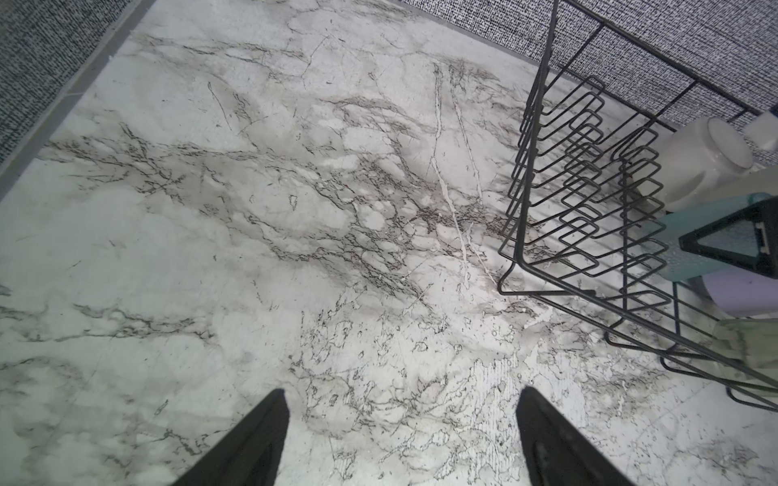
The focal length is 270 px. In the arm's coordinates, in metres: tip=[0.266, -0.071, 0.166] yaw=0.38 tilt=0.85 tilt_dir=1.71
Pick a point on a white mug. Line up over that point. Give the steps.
White mug: pixel (703, 157)
Spot straight below the gripper: (350, 376)
Error right in the image ≈ 0.382 m
Error up in the image ≈ 0.215 m
Image right, in the arm's axes = (cos(yaw), sin(yaw)) = (cos(0.38), sin(0.38)) = (0.929, 0.371)
Image up, in the arm's axes = (-sin(yaw), cos(yaw)) = (-0.371, 0.929)
Move = error right × image right + error up × image up = 0.382 × (0.929, 0.371) + 0.215 × (-0.371, 0.929) = (0.275, 0.341) m
New position = tip + move = (0.266, -0.071) + (0.275, 0.341) = (0.541, 0.270) m
Length of the move = √(0.275² + 0.341²) = 0.438 m
Lined up to begin with (within 0.02 m)? 0.438 ≥ 0.02, so no
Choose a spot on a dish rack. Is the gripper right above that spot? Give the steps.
Dish rack: pixel (579, 208)
Spot straight below the gripper: (350, 376)
Error right in the image ≈ 0.302 m
Error up in the image ≈ 0.194 m
Image right, in the arm's axes = (cos(yaw), sin(yaw)) = (cos(0.38), sin(0.38)) = (0.929, 0.371)
Image up, in the arm's axes = (-sin(yaw), cos(yaw)) = (-0.371, 0.929)
Move = error right × image right + error up × image up = 0.302 × (0.929, 0.371) + 0.194 × (-0.371, 0.929) = (0.209, 0.292) m
New position = tip + move = (0.266, -0.071) + (0.209, 0.292) = (0.475, 0.221) m
Length of the move = √(0.209² + 0.292²) = 0.359 m
Lined up (within 0.02 m)? 0.359 ≥ 0.02, so no
